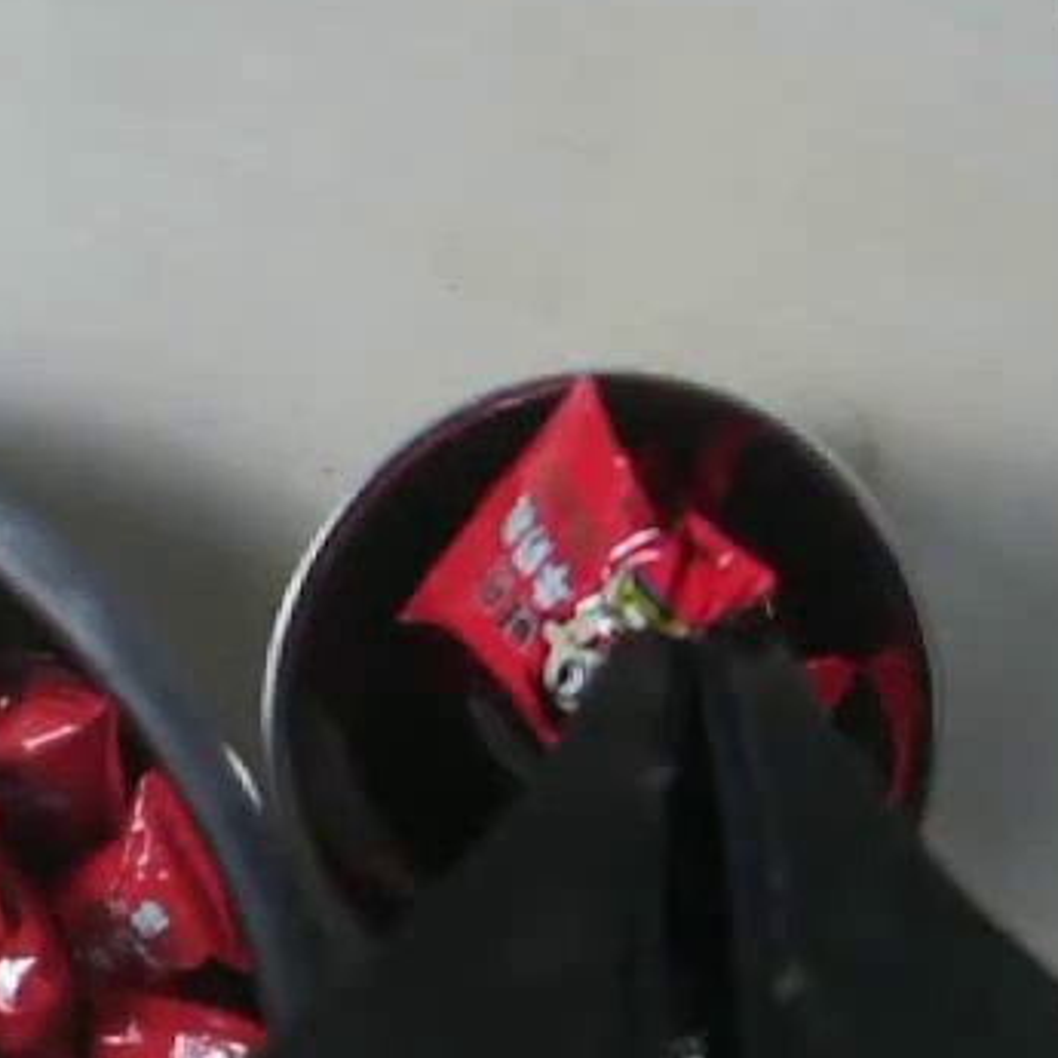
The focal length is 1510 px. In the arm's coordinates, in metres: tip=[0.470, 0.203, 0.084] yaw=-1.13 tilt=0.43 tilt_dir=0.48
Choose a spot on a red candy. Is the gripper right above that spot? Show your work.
Red candy: at (161, 1050)
Going straight down, the gripper lands at: (696, 596)
Error right in the picture ≈ -0.069 m
Error up in the picture ≈ -0.058 m
Picture right, in the arm's axes = (cos(yaw), sin(yaw)) = (cos(-1.13), sin(-1.13)) = (0.427, -0.904)
Picture up, in the arm's axes = (-sin(yaw), cos(yaw)) = (0.904, 0.427)
Move = error right × picture right + error up × picture up = -0.069 × (0.427, -0.904) + (-0.058) × (0.904, 0.427) = (-0.082, 0.038) m
Target = tip + move = (0.470, 0.203) + (-0.082, 0.038) = (0.388, 0.241) m
Distance to move = √((-0.082)² + 0.038²) = 0.090 m
Lined up (within 0.02 m)? 0.090 ≥ 0.02, so no
